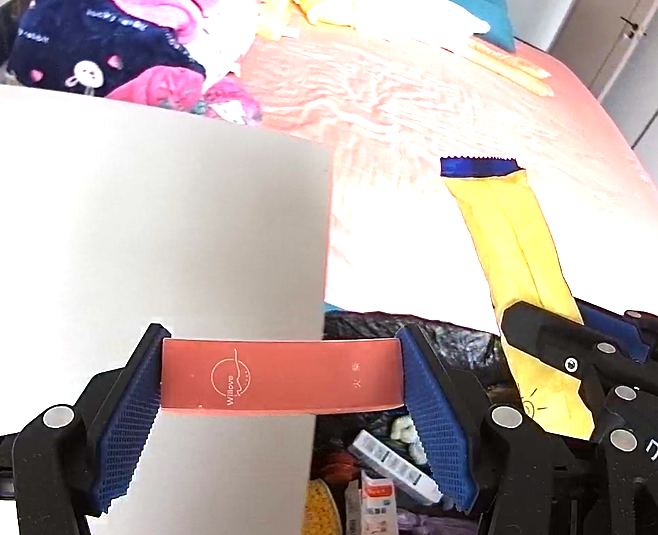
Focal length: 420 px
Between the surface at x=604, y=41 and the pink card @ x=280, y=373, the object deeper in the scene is the surface at x=604, y=41.
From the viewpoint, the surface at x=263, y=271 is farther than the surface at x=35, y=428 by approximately 9in.
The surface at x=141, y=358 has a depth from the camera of 4in.
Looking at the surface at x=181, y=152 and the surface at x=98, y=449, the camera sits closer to the surface at x=98, y=449.
